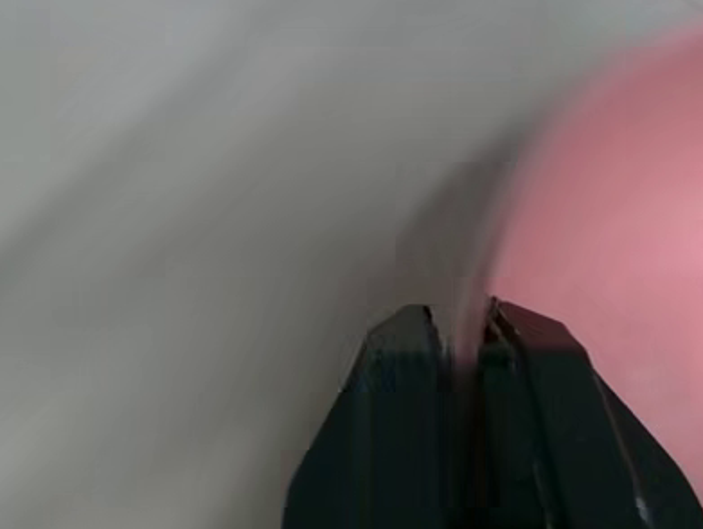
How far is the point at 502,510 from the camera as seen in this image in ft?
0.202

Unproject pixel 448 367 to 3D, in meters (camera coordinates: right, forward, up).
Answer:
(0.011, 0.079, -0.012)

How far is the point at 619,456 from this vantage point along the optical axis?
64 millimetres

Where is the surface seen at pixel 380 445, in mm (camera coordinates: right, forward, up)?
(3, 65, -16)

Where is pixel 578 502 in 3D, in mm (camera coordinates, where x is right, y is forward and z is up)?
(19, 59, -20)

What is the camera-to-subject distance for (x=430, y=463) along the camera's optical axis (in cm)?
6.4

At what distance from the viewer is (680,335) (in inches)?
5.07

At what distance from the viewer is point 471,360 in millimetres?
88

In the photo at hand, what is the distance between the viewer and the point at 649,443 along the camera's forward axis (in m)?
0.067

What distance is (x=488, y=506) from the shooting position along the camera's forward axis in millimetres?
64

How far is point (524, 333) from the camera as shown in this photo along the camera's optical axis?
0.255 feet

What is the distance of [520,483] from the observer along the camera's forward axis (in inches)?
2.47
